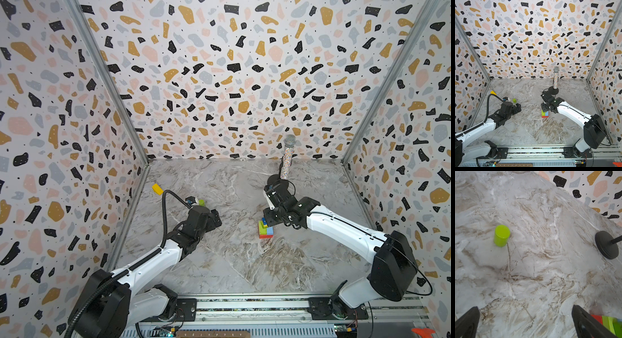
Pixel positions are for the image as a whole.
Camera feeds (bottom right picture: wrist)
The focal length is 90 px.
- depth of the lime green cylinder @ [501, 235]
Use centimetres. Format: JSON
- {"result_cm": 18.3}
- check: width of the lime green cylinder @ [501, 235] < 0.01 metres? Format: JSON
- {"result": false}
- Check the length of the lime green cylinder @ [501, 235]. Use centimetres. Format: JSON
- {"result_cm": 4.4}
